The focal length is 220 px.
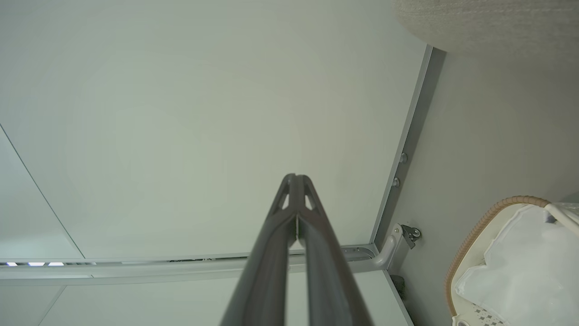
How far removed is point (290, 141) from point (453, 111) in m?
0.452

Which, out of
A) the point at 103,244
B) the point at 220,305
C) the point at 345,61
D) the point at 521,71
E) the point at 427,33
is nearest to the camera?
the point at 427,33

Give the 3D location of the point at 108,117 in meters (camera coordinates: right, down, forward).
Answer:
(-0.477, -0.119, 0.569)

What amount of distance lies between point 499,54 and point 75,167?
0.930 metres

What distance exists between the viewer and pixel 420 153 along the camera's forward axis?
0.725 m

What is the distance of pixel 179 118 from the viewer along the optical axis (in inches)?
23.63

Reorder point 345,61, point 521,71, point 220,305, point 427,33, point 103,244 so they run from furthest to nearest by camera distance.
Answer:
1. point 103,244
2. point 220,305
3. point 345,61
4. point 521,71
5. point 427,33

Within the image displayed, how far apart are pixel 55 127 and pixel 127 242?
1.500 feet

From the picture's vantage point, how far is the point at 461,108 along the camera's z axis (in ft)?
1.820

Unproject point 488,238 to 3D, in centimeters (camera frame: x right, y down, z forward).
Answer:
(34.0, 12.8, 36.4)

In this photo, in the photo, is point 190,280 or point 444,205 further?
point 190,280

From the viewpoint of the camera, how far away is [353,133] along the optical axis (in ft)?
2.233

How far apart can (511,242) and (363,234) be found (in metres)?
0.584

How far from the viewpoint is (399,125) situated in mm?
678

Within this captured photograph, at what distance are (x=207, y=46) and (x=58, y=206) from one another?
703mm

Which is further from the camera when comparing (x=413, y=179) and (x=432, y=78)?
(x=413, y=179)

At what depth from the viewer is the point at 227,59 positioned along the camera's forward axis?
0.551 meters

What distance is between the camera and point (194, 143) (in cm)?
64.0

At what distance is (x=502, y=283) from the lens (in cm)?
37.8

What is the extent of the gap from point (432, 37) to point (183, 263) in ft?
3.019

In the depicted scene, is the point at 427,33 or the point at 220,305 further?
the point at 220,305

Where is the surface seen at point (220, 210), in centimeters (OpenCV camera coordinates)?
(-23.6, 16.5, 76.8)

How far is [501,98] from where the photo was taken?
0.452 m
